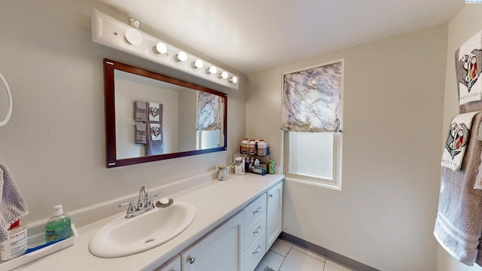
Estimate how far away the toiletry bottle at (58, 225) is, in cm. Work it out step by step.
Endpoints: (58, 204), (58, 240)
Real size ≈ 17.4 cm
Apparent size = 240 − 204 = 36 px
Focal length ≈ 150 px
Depth = focal length × real size / apparent size = 150 × 17.4 / 36 = 72.5 cm
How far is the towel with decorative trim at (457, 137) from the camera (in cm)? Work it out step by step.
Endpoints: (467, 112), (448, 168)
Real size ≈ 29.5 cm
Apparent size = √((467 − 448)² + (168 − 112)²) = 59 px
Depth = focal length × real size / apparent size = 150 × 29.5 / 59 = 75.0 cm
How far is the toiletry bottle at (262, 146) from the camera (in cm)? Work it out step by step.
Endpoints: (262, 139), (262, 156)
Real size ≈ 20.9 cm
Apparent size = 156 − 139 = 17 px
Depth = focal length × real size / apparent size = 150 × 20.9 / 17 = 184.4 cm
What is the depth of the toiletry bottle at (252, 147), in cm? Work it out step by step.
Endpoints: (252, 139), (252, 154)
Real size ≈ 20.0 cm
Apparent size = 154 − 139 = 15 px
Depth = focal length × real size / apparent size = 150 × 20.0 / 15 = 200.0 cm
